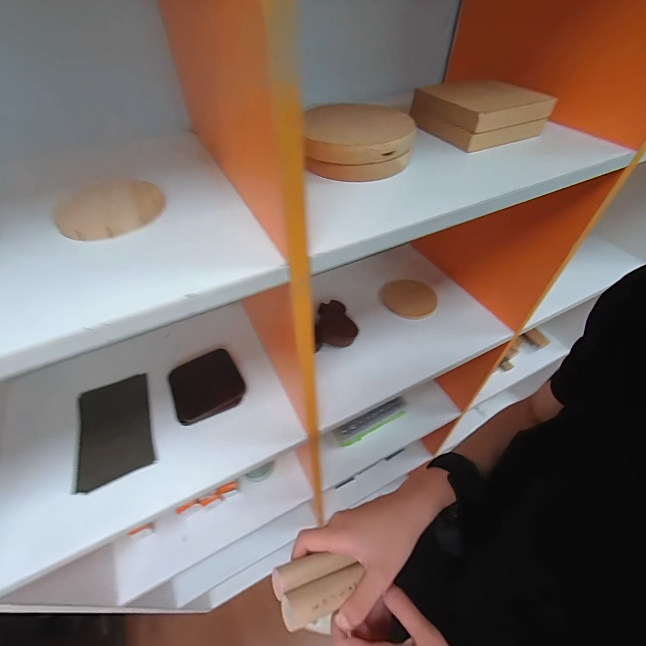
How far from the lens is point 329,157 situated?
29.6 cm

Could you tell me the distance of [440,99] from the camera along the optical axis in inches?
14.07

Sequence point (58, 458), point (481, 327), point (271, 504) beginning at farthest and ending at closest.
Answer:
point (271, 504), point (481, 327), point (58, 458)

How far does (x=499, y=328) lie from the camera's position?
0.583m

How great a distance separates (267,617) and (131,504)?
3.214ft

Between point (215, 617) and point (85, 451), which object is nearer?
point (85, 451)

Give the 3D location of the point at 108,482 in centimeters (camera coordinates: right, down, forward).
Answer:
(-27.2, 20.2, 41.7)

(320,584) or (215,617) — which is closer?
(320,584)

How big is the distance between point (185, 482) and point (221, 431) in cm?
7.3

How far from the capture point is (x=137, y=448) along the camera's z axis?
446 millimetres

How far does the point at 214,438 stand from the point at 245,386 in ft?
0.273

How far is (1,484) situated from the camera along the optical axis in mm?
377

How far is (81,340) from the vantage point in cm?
19.3

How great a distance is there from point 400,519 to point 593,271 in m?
0.746

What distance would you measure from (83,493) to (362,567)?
1.143 ft

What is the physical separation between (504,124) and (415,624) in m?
0.469

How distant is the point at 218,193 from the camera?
0.288 meters

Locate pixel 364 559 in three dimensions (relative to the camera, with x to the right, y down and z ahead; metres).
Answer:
(0.037, 0.210, 0.292)

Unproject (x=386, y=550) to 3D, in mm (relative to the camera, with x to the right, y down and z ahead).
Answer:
(56, 202, 293)

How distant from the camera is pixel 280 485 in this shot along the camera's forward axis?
2.417ft

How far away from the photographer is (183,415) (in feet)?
1.537

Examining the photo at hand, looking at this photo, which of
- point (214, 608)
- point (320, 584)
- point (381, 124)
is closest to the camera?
point (320, 584)

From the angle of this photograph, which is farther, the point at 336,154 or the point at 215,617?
the point at 215,617
